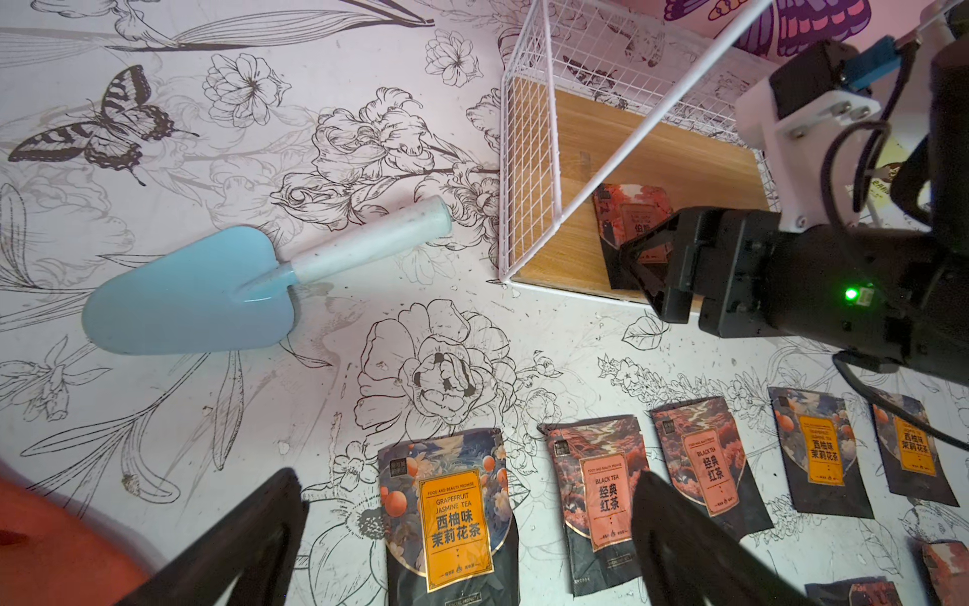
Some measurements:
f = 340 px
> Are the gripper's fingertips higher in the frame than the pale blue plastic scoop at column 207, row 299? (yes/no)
No
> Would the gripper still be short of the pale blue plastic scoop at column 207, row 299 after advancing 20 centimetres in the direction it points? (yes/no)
No
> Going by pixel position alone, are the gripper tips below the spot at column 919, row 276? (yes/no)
Yes
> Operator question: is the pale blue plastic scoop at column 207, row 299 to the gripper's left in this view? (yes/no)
Yes
